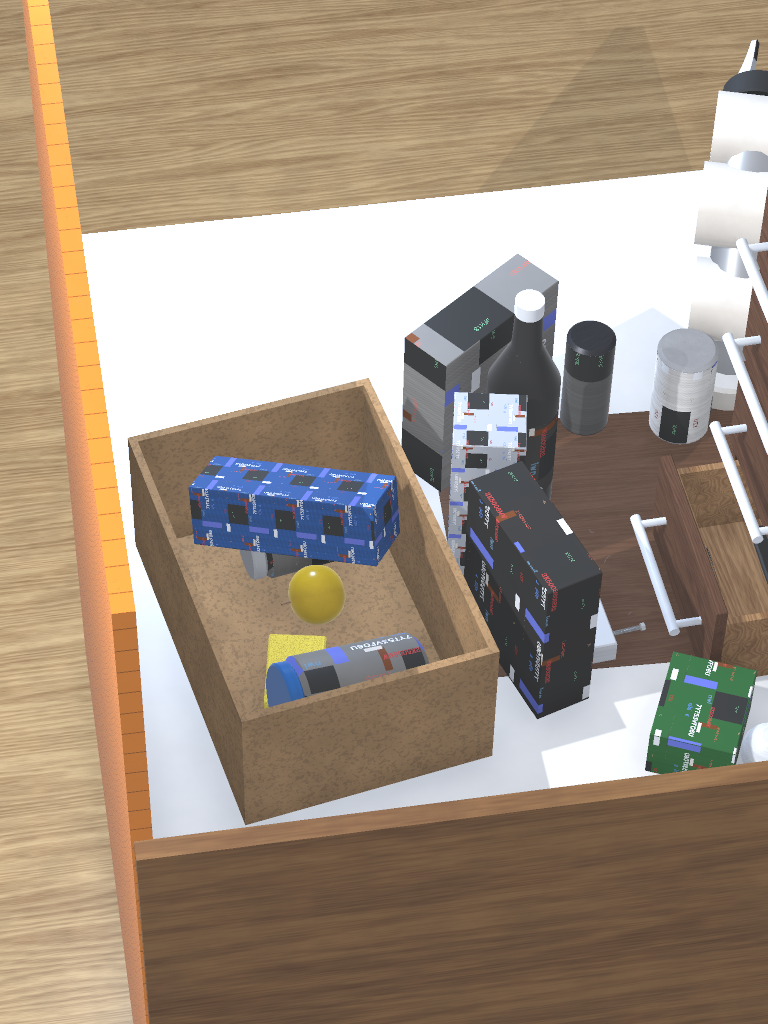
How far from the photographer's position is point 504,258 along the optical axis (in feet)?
11.451

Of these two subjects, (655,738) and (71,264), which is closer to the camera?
(71,264)

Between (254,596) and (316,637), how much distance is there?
114mm

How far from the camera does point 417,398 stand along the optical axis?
3.180m

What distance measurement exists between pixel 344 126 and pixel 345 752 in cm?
205.7

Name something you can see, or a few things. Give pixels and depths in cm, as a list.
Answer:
- box (700,715): 298.8 cm

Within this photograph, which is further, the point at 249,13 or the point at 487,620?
the point at 249,13

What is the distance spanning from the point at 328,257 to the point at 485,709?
73.3 cm

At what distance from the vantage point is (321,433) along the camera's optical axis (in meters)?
3.159

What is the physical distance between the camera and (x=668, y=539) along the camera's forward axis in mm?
3143

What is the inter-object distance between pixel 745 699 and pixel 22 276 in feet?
6.236

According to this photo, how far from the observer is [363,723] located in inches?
114.60

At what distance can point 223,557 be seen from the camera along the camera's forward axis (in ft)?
10.460

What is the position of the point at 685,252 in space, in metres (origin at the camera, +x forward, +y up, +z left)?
(3.501, 0.301, -0.350)

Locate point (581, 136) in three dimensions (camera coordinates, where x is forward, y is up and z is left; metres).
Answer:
(4.803, 0.597, -0.314)

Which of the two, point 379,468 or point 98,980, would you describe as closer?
point 379,468

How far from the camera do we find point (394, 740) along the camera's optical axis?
116.15 inches

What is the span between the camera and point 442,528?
10.574ft
